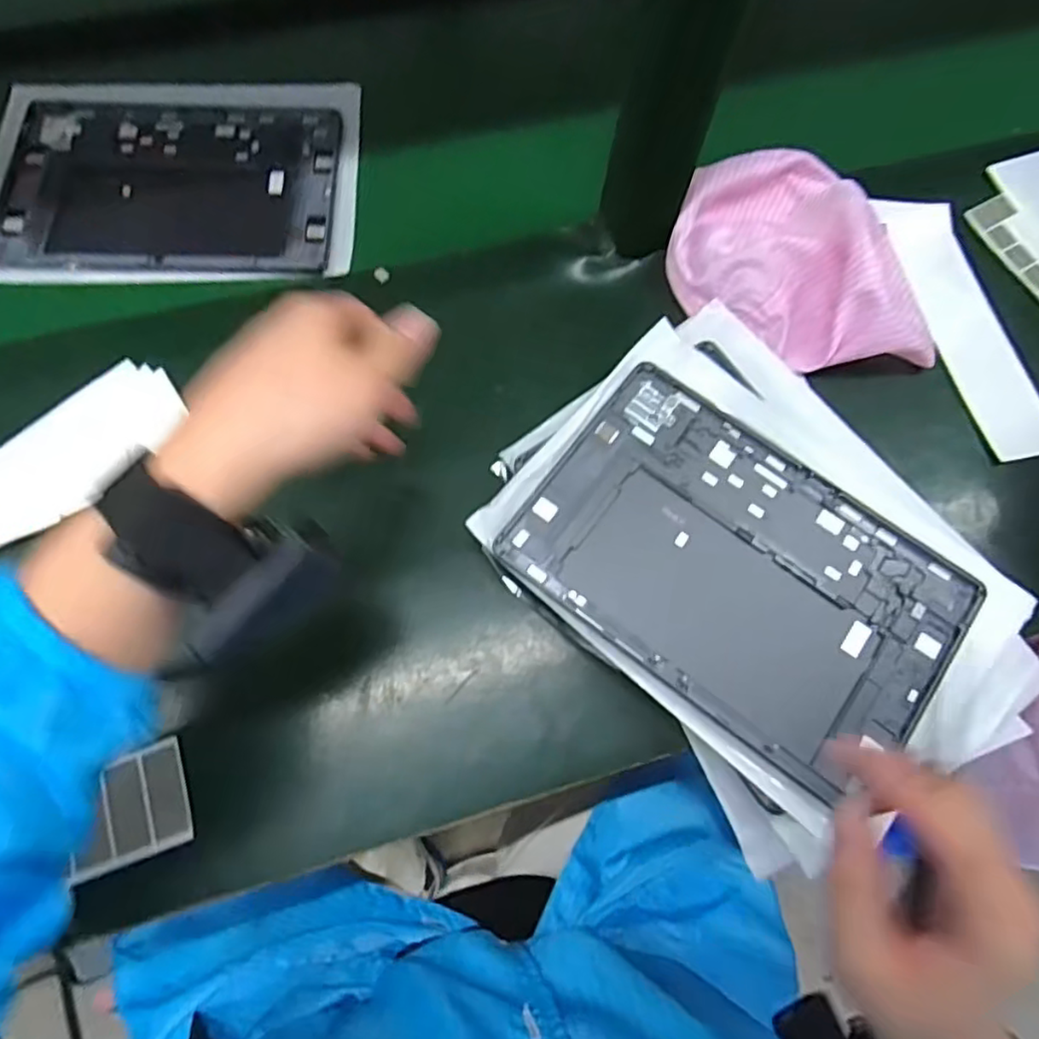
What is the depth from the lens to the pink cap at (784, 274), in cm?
49.3
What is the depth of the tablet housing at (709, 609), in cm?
40.1
